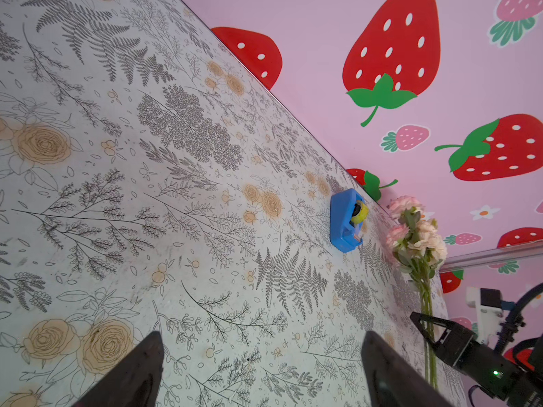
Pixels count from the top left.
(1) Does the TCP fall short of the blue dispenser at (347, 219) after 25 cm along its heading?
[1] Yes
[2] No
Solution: 1
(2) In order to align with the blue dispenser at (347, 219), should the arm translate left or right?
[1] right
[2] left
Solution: 1
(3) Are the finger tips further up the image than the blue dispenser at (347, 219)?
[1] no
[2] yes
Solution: 1
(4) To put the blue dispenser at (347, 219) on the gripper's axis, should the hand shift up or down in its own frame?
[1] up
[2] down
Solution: 2
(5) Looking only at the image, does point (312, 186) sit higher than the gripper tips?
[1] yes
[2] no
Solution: 1
